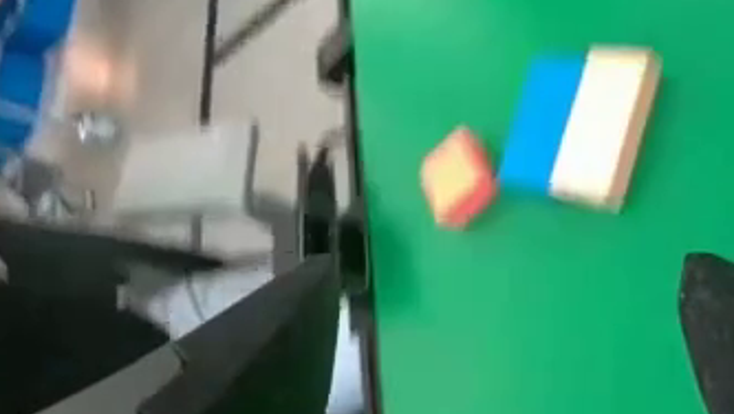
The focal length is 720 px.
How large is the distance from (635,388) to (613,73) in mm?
126

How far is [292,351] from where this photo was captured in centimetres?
8.4

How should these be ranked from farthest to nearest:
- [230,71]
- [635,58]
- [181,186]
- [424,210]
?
1. [230,71]
2. [181,186]
3. [424,210]
4. [635,58]

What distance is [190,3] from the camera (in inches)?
143.87

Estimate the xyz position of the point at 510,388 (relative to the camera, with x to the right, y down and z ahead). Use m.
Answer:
(0.062, 0.078, 0.307)

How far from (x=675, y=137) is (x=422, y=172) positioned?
12.7 cm

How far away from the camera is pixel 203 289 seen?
83.8 centimetres

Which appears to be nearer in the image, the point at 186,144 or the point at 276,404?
the point at 276,404

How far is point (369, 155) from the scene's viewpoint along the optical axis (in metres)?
0.42

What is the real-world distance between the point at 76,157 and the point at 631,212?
3.99 m

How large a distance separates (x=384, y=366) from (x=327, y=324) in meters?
0.28

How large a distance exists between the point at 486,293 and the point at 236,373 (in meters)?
0.27

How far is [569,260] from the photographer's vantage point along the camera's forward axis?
0.30 m

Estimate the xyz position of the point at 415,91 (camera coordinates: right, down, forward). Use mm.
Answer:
(29, -67, 408)

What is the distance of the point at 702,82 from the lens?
27.1cm

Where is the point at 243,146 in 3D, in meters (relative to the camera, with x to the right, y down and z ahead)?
(-0.117, -0.059, 0.698)

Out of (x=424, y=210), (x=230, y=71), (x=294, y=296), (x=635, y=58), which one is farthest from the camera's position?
(x=230, y=71)

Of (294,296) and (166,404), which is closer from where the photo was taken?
(166,404)

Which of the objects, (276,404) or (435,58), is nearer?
(276,404)

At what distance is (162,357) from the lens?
7.5cm

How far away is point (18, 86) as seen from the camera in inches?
141.31

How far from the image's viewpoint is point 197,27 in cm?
350.1

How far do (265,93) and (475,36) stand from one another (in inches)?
95.14
